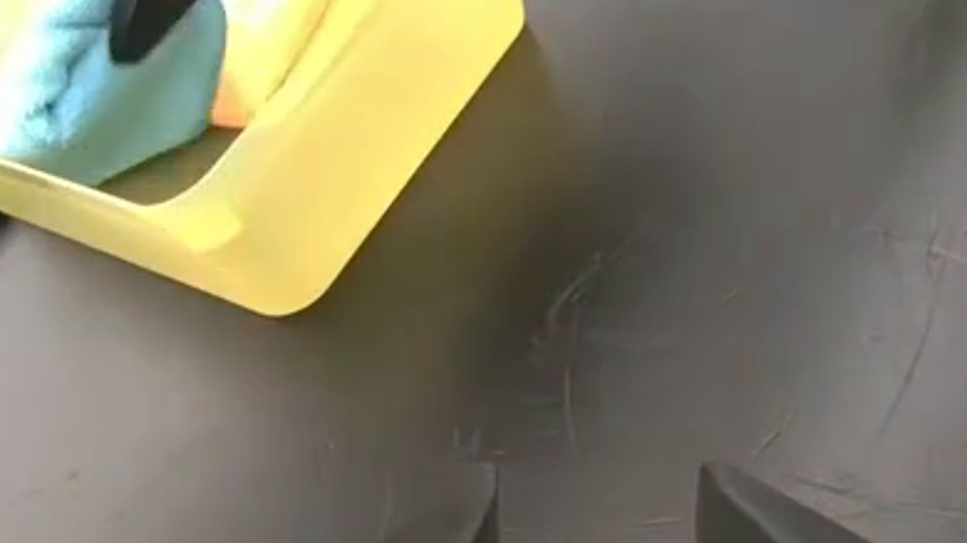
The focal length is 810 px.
What translation, sideways and vertical only, points the jaws at the blue towel at pixel (73, 112)?
Options: 0.176 meters to the left / 0.043 meters up | 0.176 meters to the right / 0.043 meters up | 0.176 meters to the right / 0.043 meters down | 0.176 meters to the left / 0.043 meters down
Answer: 0.176 meters to the left / 0.043 meters up
Please estimate how far the blue towel at pixel (73, 112) lies ahead of the gripper tips along its pointing axis.
Options: 0.069 meters | 0.204 meters | 0.119 meters
Answer: 0.204 meters
